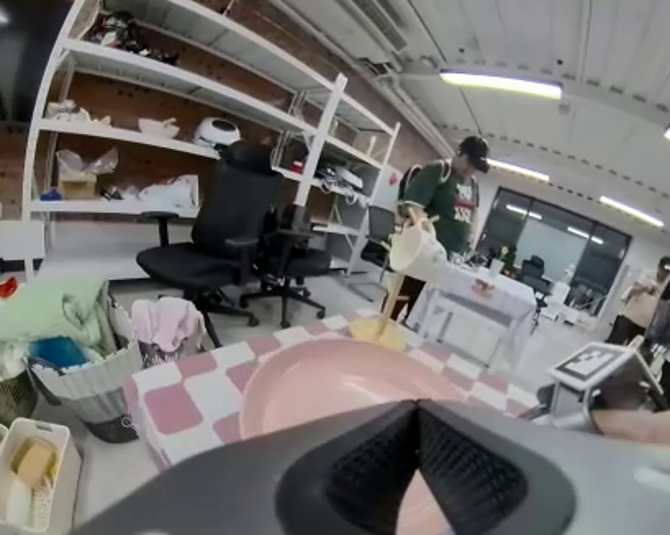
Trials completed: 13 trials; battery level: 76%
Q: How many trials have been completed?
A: 13 trials have been completed.
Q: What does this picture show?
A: It shows a gripper's view over a pink dish on a checkered tablecloth, in a workspace with shelves, office chairs and people in the background.
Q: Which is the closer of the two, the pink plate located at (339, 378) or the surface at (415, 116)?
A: the pink plate located at (339, 378)
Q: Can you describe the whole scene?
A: A dark gripper reaches over a checkered table that holds a round pink dish and a mug hanging on a stand. Behind it are black office chairs, white shelving against a brick wall, and baskets of cloth on the left. People stand further back near another table, under bright ceiling lights.
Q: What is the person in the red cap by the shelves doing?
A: The cap is actually black, and the person wearing it is standing near a table, looking down.
